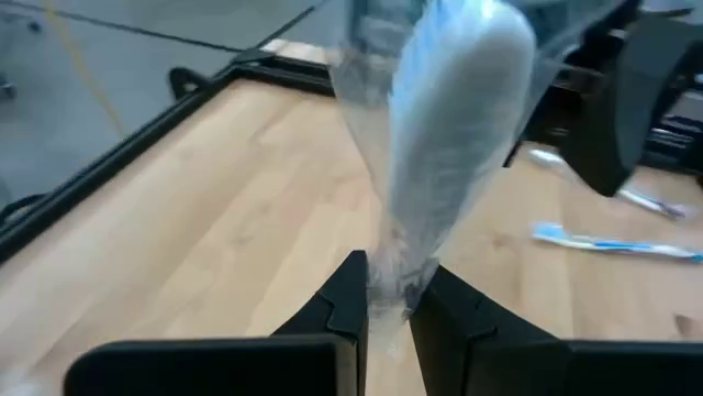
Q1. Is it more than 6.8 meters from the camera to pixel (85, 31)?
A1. No.

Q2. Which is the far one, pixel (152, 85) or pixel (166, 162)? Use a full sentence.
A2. Comparing how far pixel (152, 85) and pixel (166, 162) are from the camera, the farther is pixel (152, 85).

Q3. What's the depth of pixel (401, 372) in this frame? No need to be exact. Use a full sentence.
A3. The depth of pixel (401, 372) is 0.3 meters.

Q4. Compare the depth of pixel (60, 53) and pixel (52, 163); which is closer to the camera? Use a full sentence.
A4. Looking at pixel (60, 53) and pixel (52, 163), the camera sits closer to pixel (52, 163).

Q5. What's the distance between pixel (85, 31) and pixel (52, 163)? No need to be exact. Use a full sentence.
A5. A straight line from pixel (85, 31) to pixel (52, 163) would be 1.7 meters long.

